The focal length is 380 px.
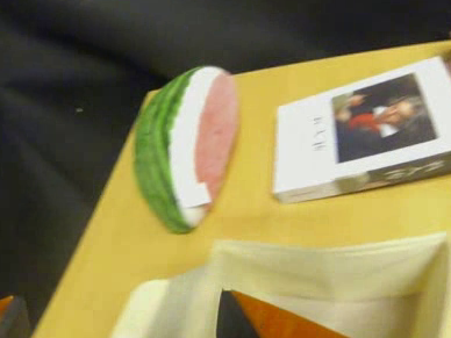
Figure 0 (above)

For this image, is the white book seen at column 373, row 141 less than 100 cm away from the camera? Yes
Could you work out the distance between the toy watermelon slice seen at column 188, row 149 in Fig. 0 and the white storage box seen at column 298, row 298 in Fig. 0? approx 28.6 cm
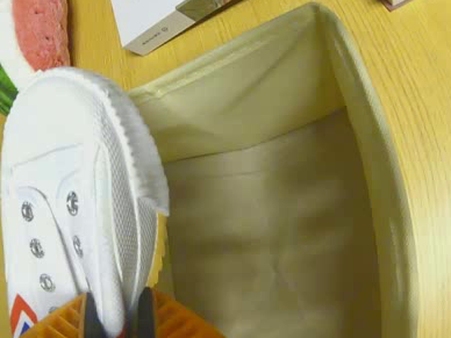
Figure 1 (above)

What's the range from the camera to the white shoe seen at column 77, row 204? The depth is 13.0 cm.
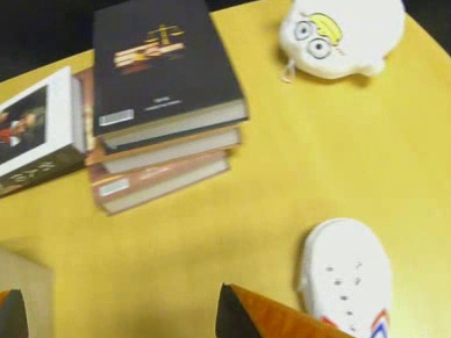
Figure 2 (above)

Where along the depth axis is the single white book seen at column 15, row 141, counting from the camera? The depth is 50.2 cm.
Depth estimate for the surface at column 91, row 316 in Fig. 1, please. That's 11.4 cm.
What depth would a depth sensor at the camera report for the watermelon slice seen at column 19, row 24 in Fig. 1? Estimated at 40.0 cm.
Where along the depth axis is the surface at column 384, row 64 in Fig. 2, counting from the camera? Roughly 54.3 cm from the viewpoint.
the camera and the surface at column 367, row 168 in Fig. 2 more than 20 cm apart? Yes
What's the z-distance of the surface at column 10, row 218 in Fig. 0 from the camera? 92.6 cm from the camera.
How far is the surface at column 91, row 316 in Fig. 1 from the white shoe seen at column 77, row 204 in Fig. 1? ~4.7 cm
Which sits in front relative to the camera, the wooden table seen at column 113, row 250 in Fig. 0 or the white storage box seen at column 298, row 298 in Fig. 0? The white storage box is nearer.
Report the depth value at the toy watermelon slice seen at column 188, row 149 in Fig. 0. It's roughly 56.0 cm from the lens.
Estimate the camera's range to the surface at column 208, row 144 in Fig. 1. Roughly 33.0 cm from the viewpoint.
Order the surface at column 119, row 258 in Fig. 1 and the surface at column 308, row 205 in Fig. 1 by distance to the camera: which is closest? The surface at column 119, row 258 in Fig. 1 is nearer the lens.
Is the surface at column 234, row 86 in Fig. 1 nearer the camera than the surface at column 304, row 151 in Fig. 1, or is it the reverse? The surface at column 234, row 86 in Fig. 1 is closer to the camera.
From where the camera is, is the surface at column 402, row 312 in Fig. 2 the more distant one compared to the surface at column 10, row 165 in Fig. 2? No
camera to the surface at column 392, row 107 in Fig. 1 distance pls 32.2 cm or so.
